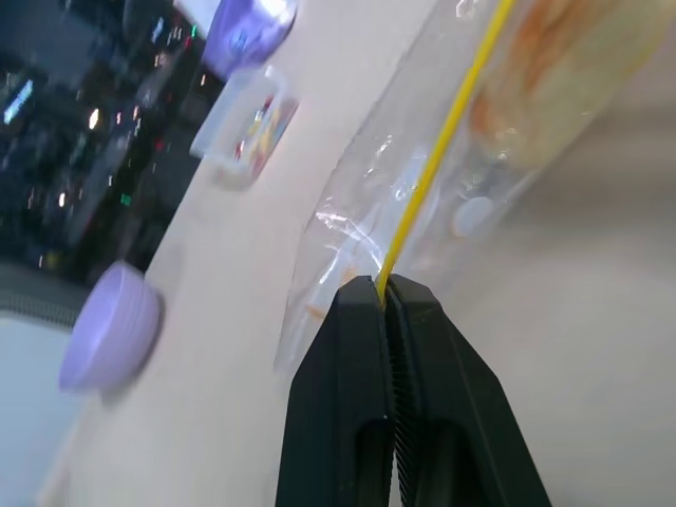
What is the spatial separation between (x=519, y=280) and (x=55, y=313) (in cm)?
69.6

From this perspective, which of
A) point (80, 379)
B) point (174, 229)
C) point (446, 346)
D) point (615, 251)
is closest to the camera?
point (446, 346)

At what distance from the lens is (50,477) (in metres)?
0.468

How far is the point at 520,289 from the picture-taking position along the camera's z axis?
0.151m

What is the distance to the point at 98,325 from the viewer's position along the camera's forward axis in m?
0.418

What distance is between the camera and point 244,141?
17.01 inches

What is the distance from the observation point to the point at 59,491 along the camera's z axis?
16.78 inches

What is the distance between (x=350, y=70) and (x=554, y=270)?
258 mm

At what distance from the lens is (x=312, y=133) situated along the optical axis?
1.123ft

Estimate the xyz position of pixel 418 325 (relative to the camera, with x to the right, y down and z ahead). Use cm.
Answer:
(1.4, 1.2, 7.3)

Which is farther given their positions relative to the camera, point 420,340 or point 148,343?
point 148,343

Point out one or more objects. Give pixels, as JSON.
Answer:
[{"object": "orange snack", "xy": [549, 53]}]

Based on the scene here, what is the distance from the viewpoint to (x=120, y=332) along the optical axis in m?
0.364

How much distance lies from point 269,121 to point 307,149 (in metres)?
0.081

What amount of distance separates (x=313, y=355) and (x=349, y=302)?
13 mm

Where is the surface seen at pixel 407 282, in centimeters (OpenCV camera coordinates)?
(1.5, 0.6, 9.0)

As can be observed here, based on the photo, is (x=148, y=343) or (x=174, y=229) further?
(x=174, y=229)

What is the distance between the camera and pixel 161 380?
1.167ft
